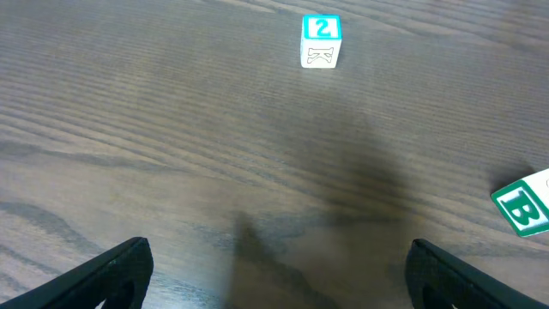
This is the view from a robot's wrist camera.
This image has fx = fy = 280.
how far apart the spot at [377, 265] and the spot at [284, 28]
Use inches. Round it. Around 8in.
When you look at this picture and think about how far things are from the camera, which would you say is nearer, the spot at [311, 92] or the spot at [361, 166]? The spot at [361, 166].
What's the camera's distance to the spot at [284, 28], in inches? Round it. Around 10in.
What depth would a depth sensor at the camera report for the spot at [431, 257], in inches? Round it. Around 3in.
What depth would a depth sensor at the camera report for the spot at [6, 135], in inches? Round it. Around 8in.
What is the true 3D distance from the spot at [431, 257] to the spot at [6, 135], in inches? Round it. Around 11in.
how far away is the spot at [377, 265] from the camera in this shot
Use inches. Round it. Around 6in.
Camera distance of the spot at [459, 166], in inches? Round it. Around 8in.
